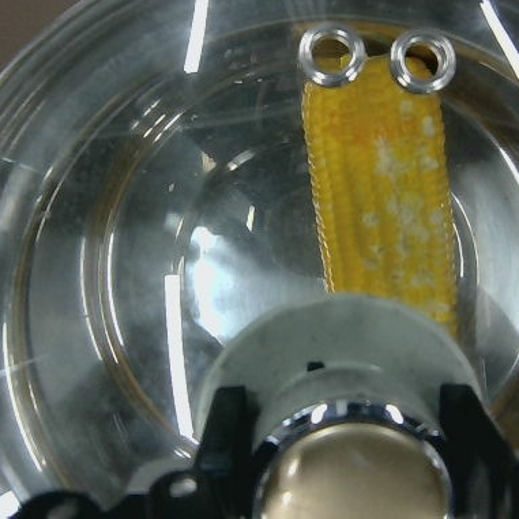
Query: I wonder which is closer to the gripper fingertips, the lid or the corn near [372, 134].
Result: the corn
